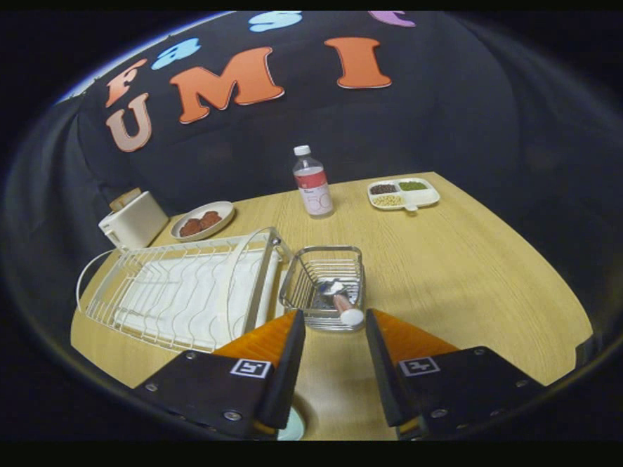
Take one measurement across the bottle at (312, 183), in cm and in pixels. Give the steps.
Physical span ≈ 16.6 cm
Edges: (301, 145), (322, 217)
Apparent span = √((322 − 301)² + (217 − 145)²) = 75 px
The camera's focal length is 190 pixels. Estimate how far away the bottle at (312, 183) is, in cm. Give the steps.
Depth = focal length × physical span ÷ apparent span = 190 × 16.6 ÷ 75 = 42.1 cm
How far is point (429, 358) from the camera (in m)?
0.065
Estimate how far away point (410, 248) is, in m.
0.315
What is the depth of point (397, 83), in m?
0.431
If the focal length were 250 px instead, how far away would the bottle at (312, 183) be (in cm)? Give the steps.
Depth = focal length × physical span ÷ apparent span = 250 × 16.6 ÷ 75 = 55.3 cm
